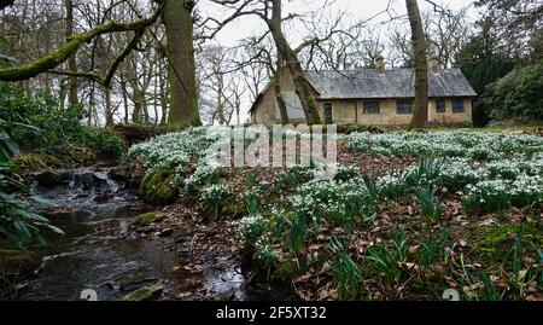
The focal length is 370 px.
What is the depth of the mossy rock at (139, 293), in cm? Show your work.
Edge pixels: (121, 300), (163, 286)
Physical size ≈ 40.0 cm
Size in pixels = sqrt((163 - 121)^2 + (300 - 286)^2) = 44 px
Depth = focal length * physical size / size in pixels = 370 * 40.0 / 44 = 336.4 cm
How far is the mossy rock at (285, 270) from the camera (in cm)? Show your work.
Edge pixels: (274, 270), (299, 270)
Physical size ≈ 24.8 cm
Size in pixels = 299 - 274 = 25 px
Depth = focal length * physical size / size in pixels = 370 * 24.8 / 25 = 367.0 cm
